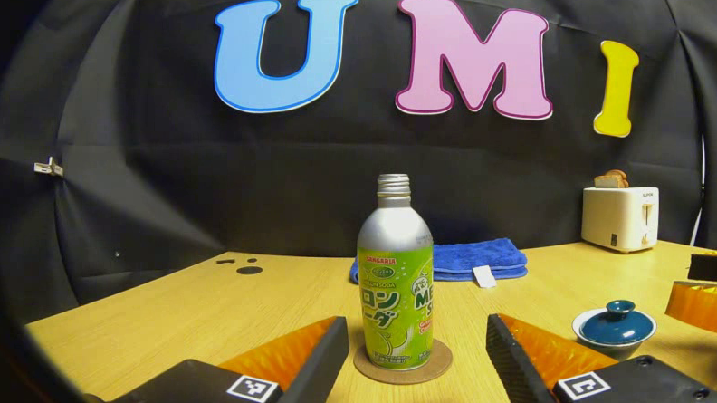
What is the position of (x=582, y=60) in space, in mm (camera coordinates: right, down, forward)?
(547, -409, 484)

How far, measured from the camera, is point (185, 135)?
0.587m

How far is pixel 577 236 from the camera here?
0.611m

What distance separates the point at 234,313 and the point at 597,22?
43.71 inches

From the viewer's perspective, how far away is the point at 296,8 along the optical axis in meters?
0.505

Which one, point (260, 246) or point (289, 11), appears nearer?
point (289, 11)

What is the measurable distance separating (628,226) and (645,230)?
55 millimetres

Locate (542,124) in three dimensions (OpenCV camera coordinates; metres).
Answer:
(0.413, -0.199, 0.540)

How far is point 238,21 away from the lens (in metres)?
0.513

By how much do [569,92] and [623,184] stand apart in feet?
0.973

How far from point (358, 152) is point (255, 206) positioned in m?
0.269

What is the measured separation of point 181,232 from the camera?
643 millimetres

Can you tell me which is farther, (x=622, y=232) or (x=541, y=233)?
(x=541, y=233)

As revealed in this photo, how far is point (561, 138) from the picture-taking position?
546mm

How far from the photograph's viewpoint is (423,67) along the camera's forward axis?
20.49 inches

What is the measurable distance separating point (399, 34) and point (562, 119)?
43.9 cm

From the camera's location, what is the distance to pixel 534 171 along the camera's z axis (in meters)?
0.574

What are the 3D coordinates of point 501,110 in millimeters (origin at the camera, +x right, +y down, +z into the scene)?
(297, -220, 533)

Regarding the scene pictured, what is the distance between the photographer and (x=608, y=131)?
0.512 metres

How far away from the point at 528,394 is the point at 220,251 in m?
0.744

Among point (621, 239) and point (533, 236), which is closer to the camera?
point (621, 239)
